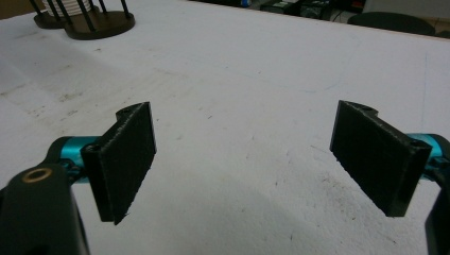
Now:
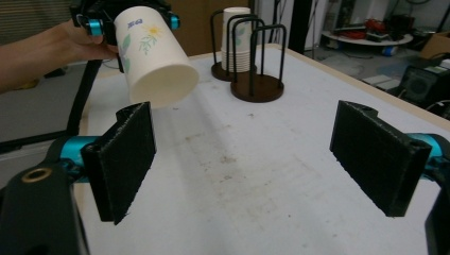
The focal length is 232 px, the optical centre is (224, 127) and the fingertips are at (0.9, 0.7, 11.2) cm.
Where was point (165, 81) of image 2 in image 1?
out of view
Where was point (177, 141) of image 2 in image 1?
out of view
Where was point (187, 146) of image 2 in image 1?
[4, 100]
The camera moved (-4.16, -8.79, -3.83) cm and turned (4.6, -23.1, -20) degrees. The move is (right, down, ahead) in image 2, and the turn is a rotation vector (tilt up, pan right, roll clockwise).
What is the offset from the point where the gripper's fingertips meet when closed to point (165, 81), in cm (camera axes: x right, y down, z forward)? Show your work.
Same point in image 1: out of view, so can't triangulate
Estimated depth ≈ 19.0 cm
Right of the camera = (x - centre x) * depth / focal length = (165 - 224) * 19.0 / 232 = -4.8 cm
Down from the camera = (y - centre y) * depth / focal length = (81 - 127) * 19.0 / 232 = -3.8 cm
From the fingertips = (right, down, depth) - fingertips = (-4.8, -3.8, 19.0) - (0.9, 0.7, 11.2) = (-5.7, -4.5, 7.8) cm
Between the fingers? no
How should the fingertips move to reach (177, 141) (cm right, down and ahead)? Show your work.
Same point in image 1: out of view, so can't triangulate
Estimated depth ≈ 34.2 cm
Right of the camera = (x - centre x) * depth / focal length = (177 - 224) * 34.2 / 232 = -6.9 cm
Down from the camera = (y - centre y) * depth / focal length = (141 - 127) * 34.2 / 232 = 2.1 cm
From the fingertips = (right, down, depth) - fingertips = (-6.9, 2.1, 34.2) - (0.9, 0.7, 11.2) = (-7.8, 1.4, 23.0) cm
Between the fingers? no
